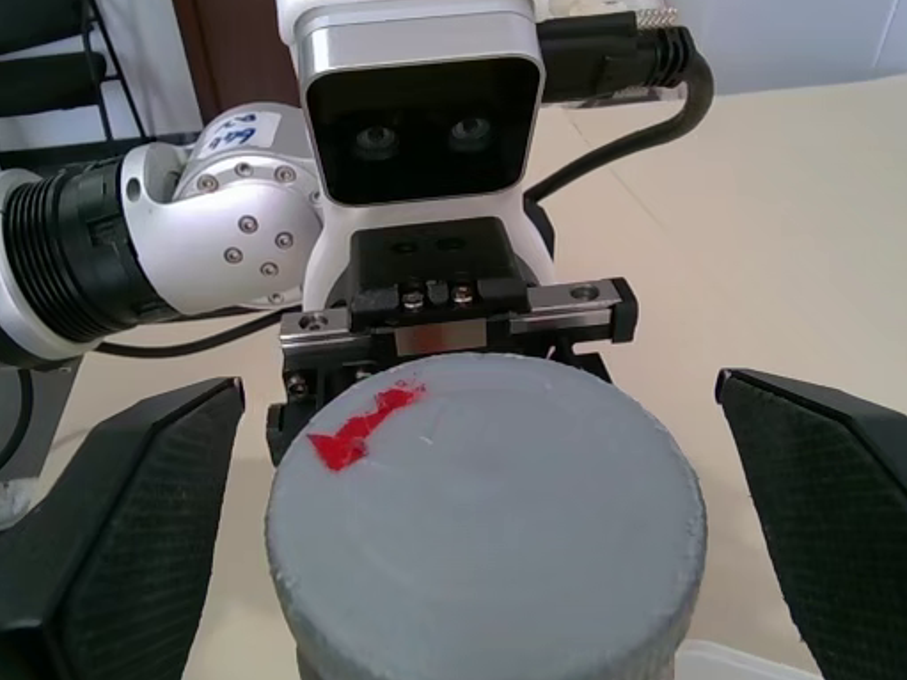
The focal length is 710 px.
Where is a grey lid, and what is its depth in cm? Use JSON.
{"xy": [488, 579], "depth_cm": 6.2}
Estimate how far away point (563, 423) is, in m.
0.08
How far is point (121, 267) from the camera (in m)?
0.22
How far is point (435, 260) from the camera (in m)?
0.15
